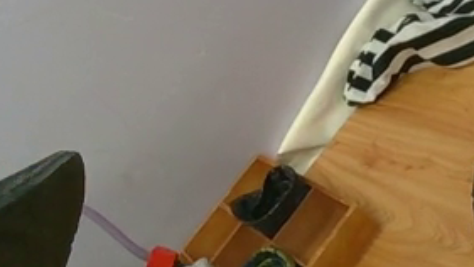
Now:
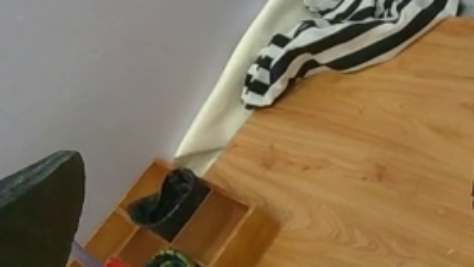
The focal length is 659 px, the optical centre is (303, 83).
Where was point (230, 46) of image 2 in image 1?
[332, 42]
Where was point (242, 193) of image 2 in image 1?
[343, 192]
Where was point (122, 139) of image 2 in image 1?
[226, 135]
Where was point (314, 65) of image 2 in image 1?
[418, 60]
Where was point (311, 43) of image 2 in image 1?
[414, 38]
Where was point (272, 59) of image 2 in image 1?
[374, 55]
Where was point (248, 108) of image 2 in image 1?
[351, 105]
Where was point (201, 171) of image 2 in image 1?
[302, 169]
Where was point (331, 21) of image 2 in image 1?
[435, 14]
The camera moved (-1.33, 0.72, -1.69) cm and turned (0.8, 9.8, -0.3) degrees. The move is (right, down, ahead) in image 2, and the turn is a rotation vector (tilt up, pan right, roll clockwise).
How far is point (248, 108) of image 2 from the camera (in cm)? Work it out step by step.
Match in image 1: (351, 105)
Lens distortion: small
With the camera's turn undone = (351, 105) rotated by (-0.8, -9.8, 0.3) degrees = (238, 114)
Shift in x = 238 - 248 = -10 px
Pixels from centre = 238 - 303 = -65 px
Depth = (focal length · move right - pixels from centre · move ahead) / shift = (659 · (-1.33) - (-65) · (-1.69)) / (-10) = (-876.47 - 109.85) / (-10) = -986.32 / (-10) = 98.6 cm
